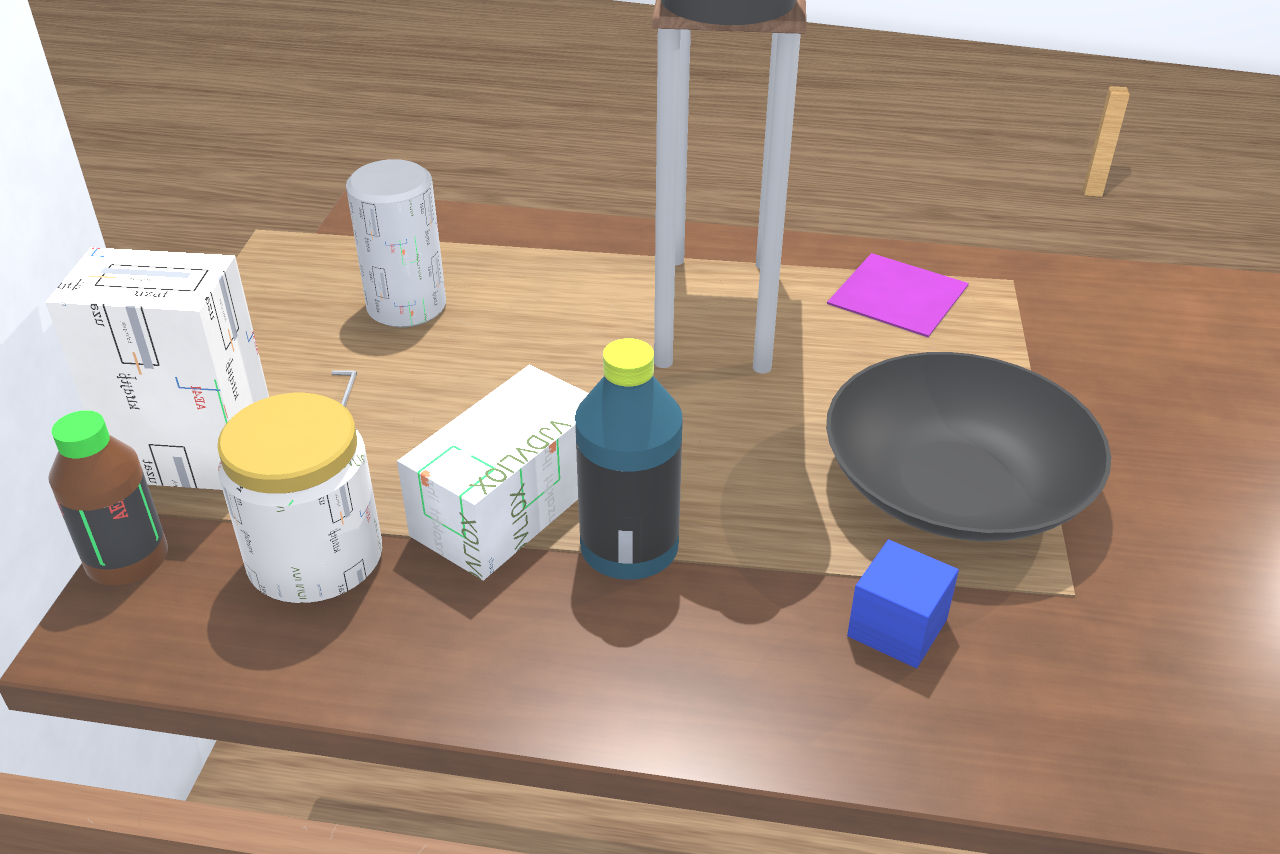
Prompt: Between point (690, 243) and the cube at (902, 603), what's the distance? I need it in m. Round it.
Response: A straight line from point (690, 243) to the cube at (902, 603) would be 0.49 m long.

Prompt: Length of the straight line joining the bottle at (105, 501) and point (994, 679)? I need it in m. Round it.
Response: As the crow flies, the bottle at (105, 501) to point (994, 679) is 0.55 m.

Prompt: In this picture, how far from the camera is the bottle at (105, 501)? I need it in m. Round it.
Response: Along the camera's viewing axis, the bottle at (105, 501) is 0.76 m out.

